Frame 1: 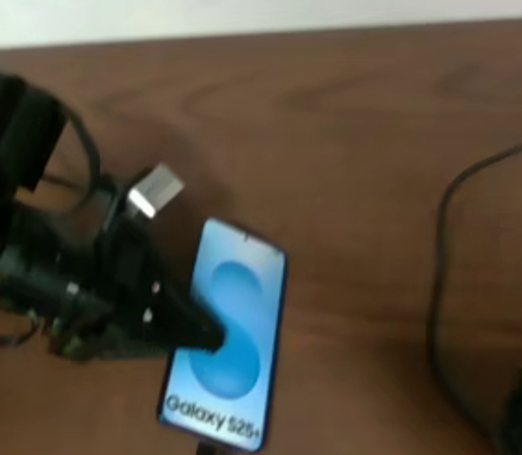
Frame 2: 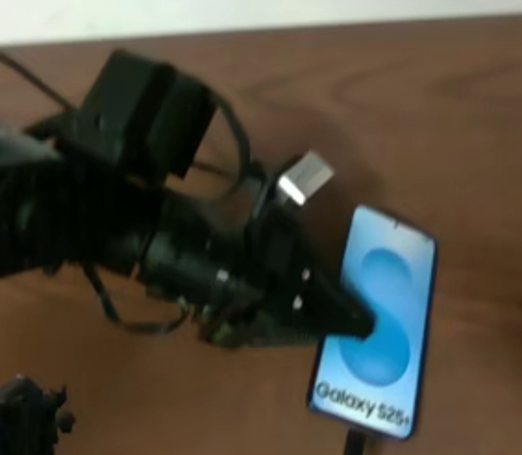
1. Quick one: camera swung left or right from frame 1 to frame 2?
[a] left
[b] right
a
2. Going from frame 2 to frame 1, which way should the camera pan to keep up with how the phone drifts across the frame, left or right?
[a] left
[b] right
a
